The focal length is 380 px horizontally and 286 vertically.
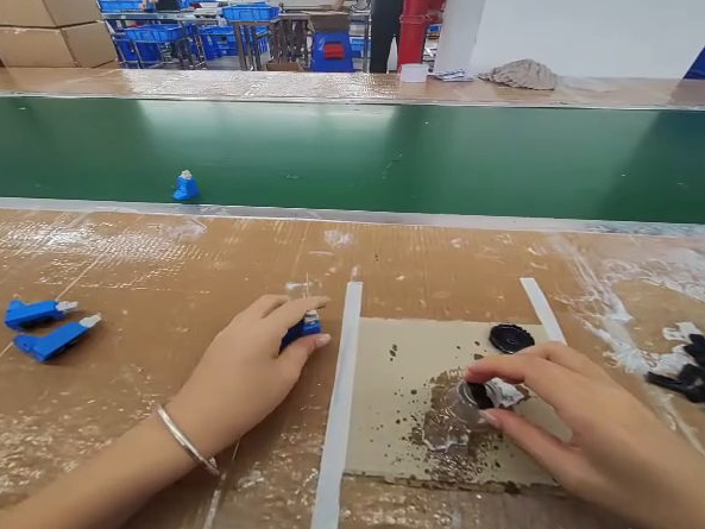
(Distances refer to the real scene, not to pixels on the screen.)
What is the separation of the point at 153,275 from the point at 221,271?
0.07 meters

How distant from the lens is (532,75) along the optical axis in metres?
0.99

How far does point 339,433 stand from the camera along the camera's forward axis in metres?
0.29

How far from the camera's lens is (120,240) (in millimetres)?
449

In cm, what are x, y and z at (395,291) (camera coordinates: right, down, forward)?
(4.3, 3.3, 39.4)

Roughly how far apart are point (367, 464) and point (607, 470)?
13.8cm

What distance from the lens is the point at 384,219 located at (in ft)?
1.62

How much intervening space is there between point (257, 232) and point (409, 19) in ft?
5.73

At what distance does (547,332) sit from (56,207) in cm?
63.4

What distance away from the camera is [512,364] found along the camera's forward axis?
0.759 ft

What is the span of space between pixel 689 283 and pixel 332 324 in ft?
1.23

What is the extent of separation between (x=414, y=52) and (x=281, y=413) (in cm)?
193.8

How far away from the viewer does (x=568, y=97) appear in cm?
101.0

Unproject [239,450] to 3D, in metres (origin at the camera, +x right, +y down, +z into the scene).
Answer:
(-0.076, 0.161, 0.286)

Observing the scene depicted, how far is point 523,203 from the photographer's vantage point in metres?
1.70

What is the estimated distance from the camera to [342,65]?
2855mm

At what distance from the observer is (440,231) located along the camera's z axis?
0.47m

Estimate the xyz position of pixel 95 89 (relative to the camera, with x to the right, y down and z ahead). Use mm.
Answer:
(-735, -656, 956)
